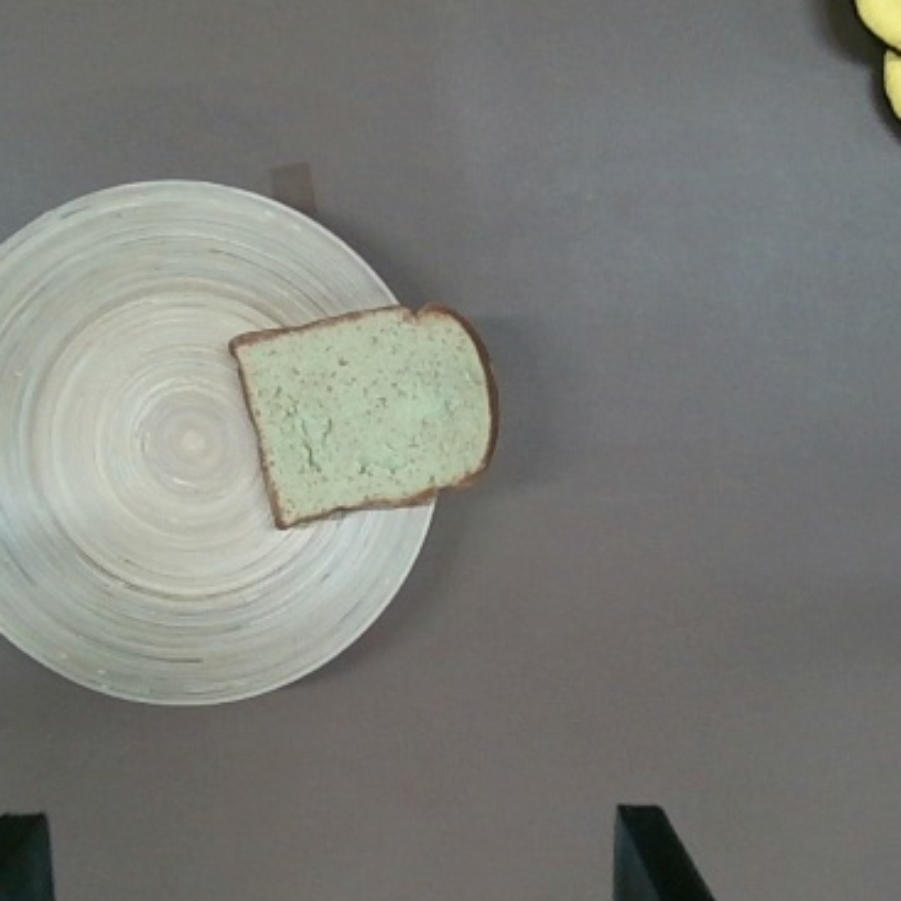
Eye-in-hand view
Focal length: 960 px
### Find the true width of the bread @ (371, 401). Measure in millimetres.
140 millimetres

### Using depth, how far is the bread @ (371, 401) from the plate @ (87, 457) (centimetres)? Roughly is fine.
18 centimetres

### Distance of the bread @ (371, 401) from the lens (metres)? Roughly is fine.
0.53 metres

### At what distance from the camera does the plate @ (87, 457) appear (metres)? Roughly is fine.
0.57 metres

